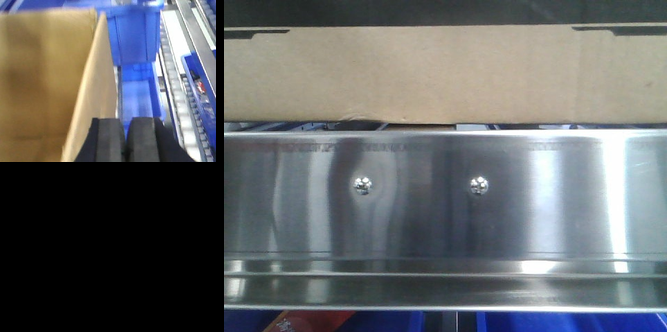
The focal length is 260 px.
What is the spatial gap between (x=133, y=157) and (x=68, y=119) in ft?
1.203

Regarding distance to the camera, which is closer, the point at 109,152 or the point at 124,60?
the point at 109,152

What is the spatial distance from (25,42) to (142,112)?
0.850m

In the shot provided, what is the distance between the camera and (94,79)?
281mm

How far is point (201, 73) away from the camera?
59.0cm

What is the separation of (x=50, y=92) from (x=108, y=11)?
0.733ft

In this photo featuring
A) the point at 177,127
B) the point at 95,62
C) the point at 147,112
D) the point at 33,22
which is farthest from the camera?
the point at 147,112

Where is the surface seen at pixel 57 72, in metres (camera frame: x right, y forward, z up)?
(-0.075, 0.392, 0.012)

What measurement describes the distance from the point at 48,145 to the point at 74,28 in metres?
0.221

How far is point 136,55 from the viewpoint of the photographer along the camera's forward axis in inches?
24.87

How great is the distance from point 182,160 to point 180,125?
437 millimetres

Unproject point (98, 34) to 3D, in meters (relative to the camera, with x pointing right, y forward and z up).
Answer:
(-0.011, 0.305, 0.055)

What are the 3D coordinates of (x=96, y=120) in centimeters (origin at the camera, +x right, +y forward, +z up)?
(-0.5, 11.8, -1.8)

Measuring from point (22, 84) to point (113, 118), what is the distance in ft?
1.055

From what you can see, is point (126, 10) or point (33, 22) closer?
point (33, 22)

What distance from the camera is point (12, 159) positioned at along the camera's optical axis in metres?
0.452

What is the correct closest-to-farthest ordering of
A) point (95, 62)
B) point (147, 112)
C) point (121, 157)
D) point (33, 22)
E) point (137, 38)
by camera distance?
1. point (121, 157)
2. point (95, 62)
3. point (33, 22)
4. point (137, 38)
5. point (147, 112)

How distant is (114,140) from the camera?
0.338ft

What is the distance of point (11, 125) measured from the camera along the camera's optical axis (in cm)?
46.4

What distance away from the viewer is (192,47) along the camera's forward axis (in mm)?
649

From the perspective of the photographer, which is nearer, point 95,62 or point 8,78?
point 95,62

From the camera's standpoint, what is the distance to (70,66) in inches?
15.04

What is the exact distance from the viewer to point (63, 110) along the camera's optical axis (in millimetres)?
437
